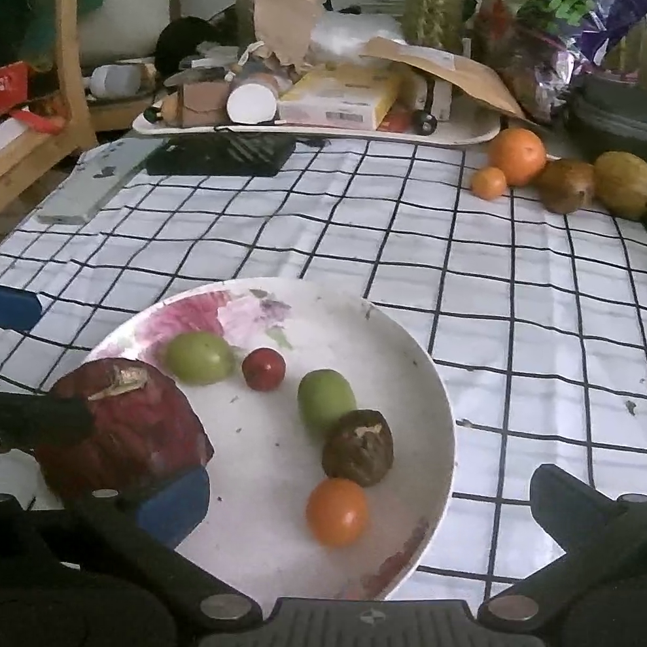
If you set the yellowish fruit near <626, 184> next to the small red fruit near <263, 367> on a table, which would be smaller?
the small red fruit
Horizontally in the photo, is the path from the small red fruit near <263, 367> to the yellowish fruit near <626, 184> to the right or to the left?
right
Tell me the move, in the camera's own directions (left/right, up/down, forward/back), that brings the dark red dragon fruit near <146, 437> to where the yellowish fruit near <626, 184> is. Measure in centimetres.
right by 29.8 centimeters; up by 17.1 centimeters; forward by 18.3 centimeters
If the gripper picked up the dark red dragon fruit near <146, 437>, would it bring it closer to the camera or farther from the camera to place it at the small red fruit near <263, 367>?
farther
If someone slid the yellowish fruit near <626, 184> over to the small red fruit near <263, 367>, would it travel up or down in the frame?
down
